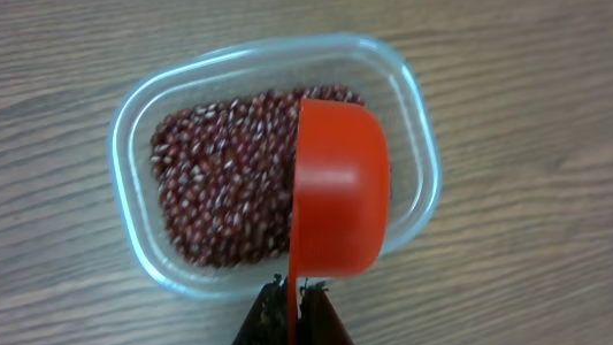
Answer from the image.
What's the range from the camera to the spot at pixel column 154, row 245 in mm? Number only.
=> 175
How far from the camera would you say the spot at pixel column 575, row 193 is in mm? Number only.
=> 290
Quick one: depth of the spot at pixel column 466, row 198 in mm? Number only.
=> 275
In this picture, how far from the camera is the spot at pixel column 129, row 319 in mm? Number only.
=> 232
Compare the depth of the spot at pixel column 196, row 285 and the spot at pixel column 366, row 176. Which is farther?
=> spot at pixel column 196, row 285
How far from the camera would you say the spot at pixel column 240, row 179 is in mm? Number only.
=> 204
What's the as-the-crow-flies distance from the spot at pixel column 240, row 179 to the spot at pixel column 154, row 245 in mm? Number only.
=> 55
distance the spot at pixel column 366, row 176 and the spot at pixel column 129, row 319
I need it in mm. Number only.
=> 207
